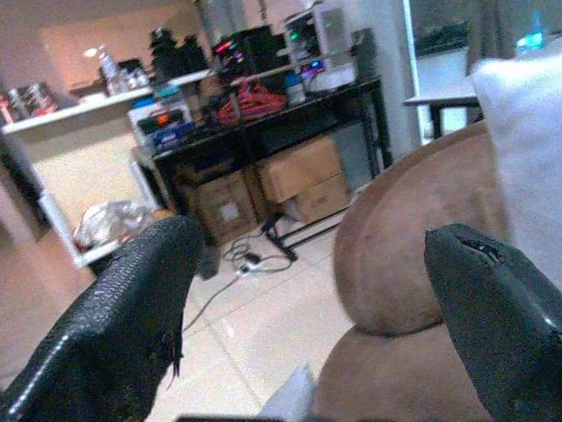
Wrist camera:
Compute the norm of the vector from the spot at pixel x=485, y=321 to the spot at pixel x=448, y=174.
A) 66.3 cm
B) 33.4 cm
A) 66.3 cm
Find the depth of the spot at pixel x=503, y=346.
A) 3.8 cm
B) 6.8 cm
C) 22.0 cm
D) 12.3 cm
B) 6.8 cm
I'd like to know the distance between the spot at pixel x=187, y=231 and the spot at pixel x=452, y=258.
A) 1.1 cm
B) 1.9 cm
C) 6.6 cm
D) 3.6 cm
C) 6.6 cm
Does the camera see the spot at pixel x=448, y=174 from a shorter distance than the spot at pixel x=452, y=258?
A) No
B) Yes
A) No
